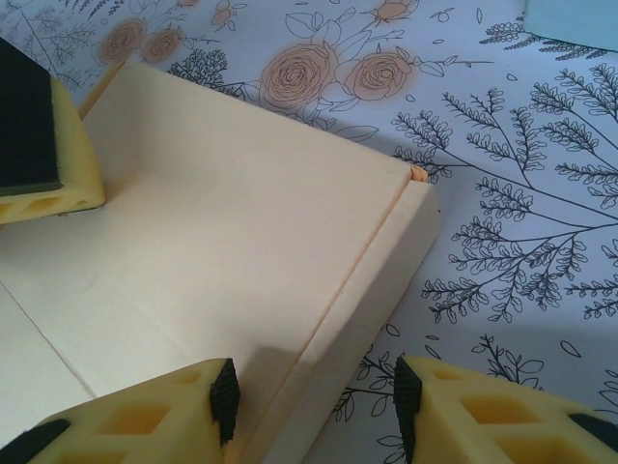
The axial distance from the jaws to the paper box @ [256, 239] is 3 centimetres.
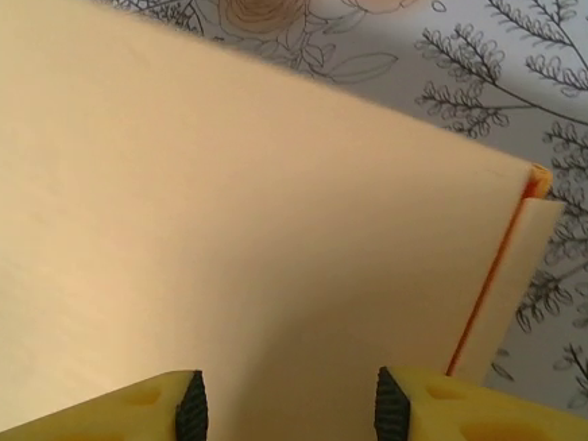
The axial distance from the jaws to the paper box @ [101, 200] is 5 centimetres.
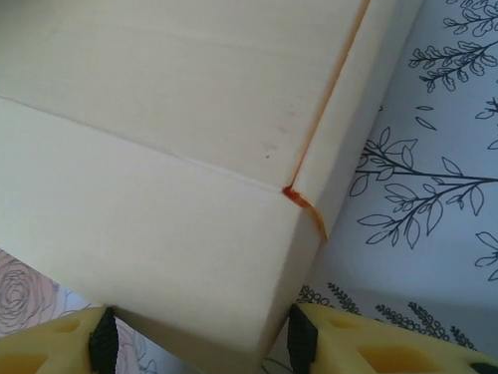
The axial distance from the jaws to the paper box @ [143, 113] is 2 centimetres.
